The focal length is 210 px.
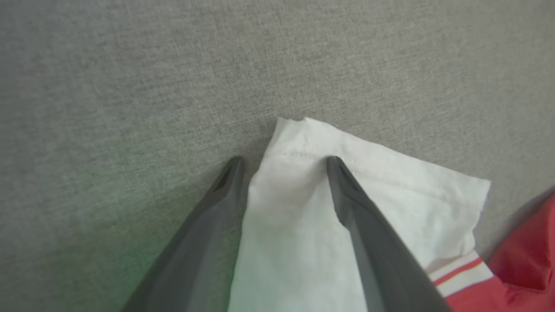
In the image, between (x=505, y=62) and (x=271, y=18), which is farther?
(x=505, y=62)

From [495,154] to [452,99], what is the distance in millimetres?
48

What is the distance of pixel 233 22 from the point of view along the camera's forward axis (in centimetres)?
8.5

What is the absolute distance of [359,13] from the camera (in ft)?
0.32

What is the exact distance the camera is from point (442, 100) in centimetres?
11.0

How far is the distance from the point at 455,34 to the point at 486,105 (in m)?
0.04

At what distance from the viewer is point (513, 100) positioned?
12.0 cm

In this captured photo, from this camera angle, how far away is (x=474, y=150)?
0.384ft

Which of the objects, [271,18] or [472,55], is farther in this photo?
[472,55]

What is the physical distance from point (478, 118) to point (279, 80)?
0.383 ft

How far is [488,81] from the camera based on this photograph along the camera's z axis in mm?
115

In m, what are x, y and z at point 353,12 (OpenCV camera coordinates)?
(0.036, -0.064, 0.097)

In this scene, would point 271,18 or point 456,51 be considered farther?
point 456,51

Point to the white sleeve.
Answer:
(390, 186)

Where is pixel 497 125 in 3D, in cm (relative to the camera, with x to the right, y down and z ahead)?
(13.1, -1.3, 11.9)

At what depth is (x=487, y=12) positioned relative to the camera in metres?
0.11

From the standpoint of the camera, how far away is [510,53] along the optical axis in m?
0.12

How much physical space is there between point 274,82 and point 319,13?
39mm
